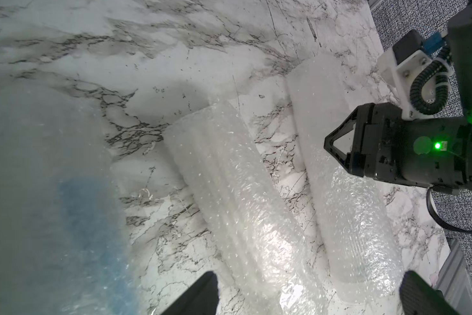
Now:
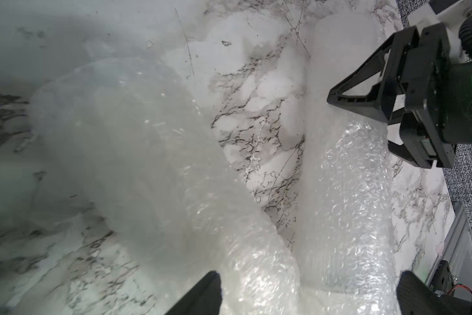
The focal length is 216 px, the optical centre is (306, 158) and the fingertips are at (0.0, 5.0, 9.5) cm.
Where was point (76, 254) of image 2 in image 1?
[164, 220]
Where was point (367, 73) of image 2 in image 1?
[346, 130]
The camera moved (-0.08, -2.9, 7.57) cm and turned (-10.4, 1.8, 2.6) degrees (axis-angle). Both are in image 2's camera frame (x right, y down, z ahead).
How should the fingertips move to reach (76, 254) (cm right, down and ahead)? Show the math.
Same point in image 1: (164, 220)
Lens distortion: small
Without the rotation = (164, 220) rotated by (10.4, -1.8, -2.6) degrees = (162, 186)
Shift in x = 162 - 76 = 86 px
Pixels from centre = 162 - 306 = -144 px
Depth = (focal length · move right - pixels from centre · move ahead) / shift = (216 · (-0.08) - (-144) · 7.57) / 86 = (-17.28 - (-1090.08)) / 86 = 1072.8 / 86 = 12.5 cm
Right of the camera ≈ -13.3 cm
Down from the camera ≈ 5.1 cm
From the fingertips = (right, down, depth) - fingertips = (-13.3, 5.1, 12.5) - (0.0, 5.0, 9.5) = (-13.3, 0.1, 3.0) cm
Between the fingers? no
